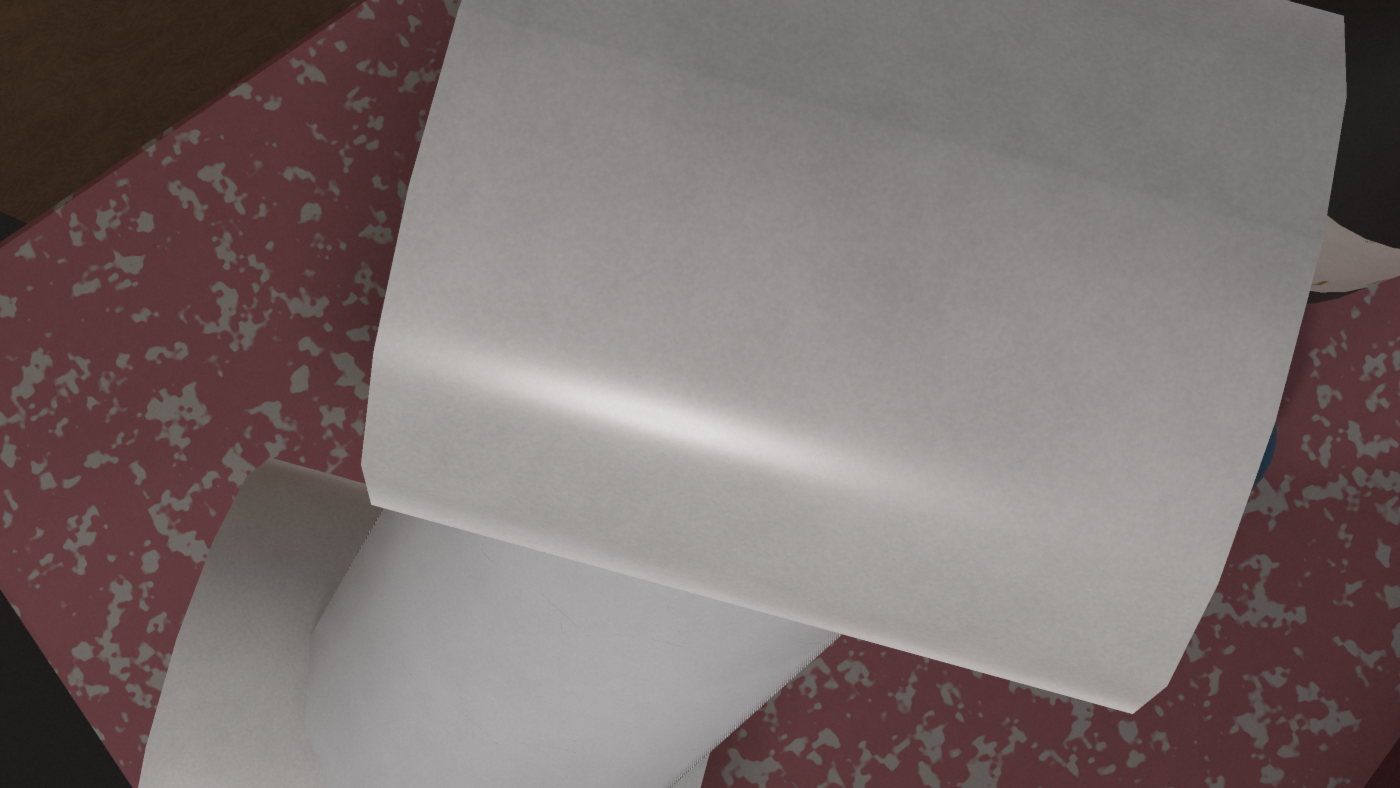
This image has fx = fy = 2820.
Comparing the point at [1279, 300] and the point at [1358, 236], the smaller distance from the camera belongs to the point at [1279, 300].
As the crow flies, the point at [575, 158] to the point at [353, 517] is 27 cm.
Measured in 3D, the distance from the point at [15, 428] to the point at [1389, 124] is 40 cm.
Of the two, the point at [1389, 124] and the point at [575, 158], the farther is the point at [1389, 124].
